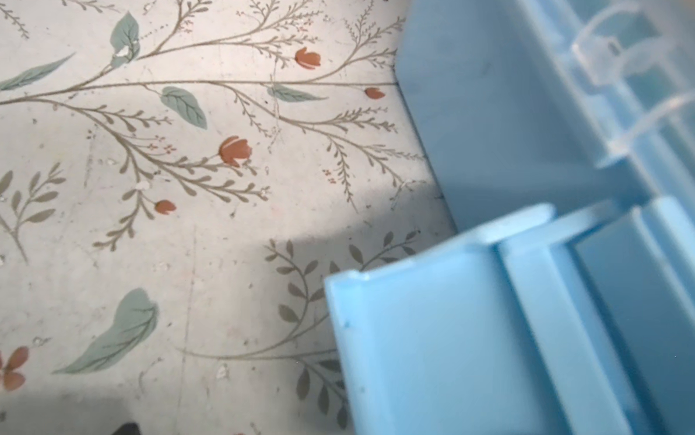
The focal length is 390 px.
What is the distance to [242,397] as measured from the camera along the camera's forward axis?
10.6 cm

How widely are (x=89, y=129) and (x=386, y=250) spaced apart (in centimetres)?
11.1

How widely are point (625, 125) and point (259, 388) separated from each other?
0.332ft

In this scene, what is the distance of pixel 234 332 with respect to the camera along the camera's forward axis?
0.113 m

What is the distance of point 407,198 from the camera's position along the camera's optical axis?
144 mm

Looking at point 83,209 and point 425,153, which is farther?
point 425,153

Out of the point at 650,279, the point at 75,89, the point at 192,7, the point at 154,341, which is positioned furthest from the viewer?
the point at 192,7

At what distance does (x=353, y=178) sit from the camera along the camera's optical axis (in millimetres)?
144

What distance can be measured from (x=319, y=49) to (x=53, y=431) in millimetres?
152

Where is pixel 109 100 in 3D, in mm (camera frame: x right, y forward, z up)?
(-88, 139, 40)

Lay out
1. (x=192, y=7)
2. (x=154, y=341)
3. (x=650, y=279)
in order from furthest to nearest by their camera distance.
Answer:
(x=192, y=7), (x=154, y=341), (x=650, y=279)

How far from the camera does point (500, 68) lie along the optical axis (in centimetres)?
10.4

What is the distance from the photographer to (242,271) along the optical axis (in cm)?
12.1

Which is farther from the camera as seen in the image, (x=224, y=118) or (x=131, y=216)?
(x=224, y=118)

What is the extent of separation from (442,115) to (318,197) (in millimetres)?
50

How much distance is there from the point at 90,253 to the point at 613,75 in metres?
0.138

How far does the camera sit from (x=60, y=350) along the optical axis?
4.01 inches

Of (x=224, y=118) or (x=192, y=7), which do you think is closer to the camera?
(x=224, y=118)

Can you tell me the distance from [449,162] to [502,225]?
0.068 metres

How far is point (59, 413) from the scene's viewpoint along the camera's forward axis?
0.096 meters

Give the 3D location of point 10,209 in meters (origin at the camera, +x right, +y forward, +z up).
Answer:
(-0.105, 0.116, 0.002)

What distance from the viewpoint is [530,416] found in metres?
0.066

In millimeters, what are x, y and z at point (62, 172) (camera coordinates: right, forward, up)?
(-94, 124, 14)
